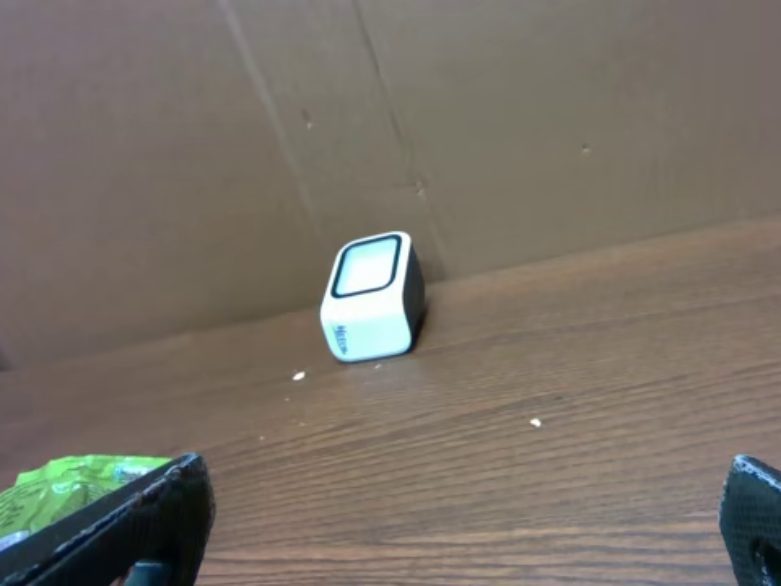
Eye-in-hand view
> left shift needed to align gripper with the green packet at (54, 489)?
yes
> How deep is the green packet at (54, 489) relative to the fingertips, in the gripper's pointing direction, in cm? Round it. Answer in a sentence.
Ignoring sideways offset, the green packet at (54, 489) is ahead of the fingertips along the gripper's axis by 21 cm.
